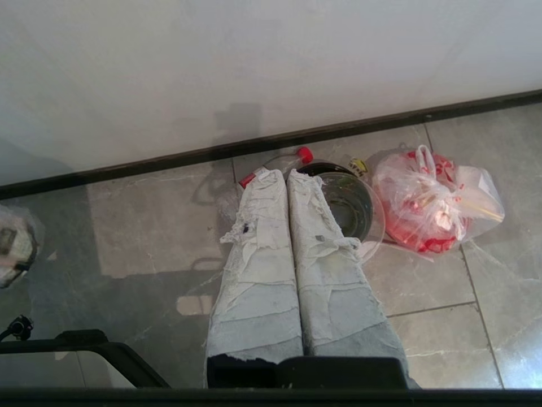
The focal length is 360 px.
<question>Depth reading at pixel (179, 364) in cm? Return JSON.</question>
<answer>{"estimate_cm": 65.8}</answer>
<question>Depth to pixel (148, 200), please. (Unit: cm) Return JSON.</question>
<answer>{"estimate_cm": 74.0}</answer>
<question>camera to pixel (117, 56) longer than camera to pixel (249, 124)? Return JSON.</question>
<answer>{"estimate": false}</answer>
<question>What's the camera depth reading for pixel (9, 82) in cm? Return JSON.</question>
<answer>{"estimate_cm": 43.0}</answer>
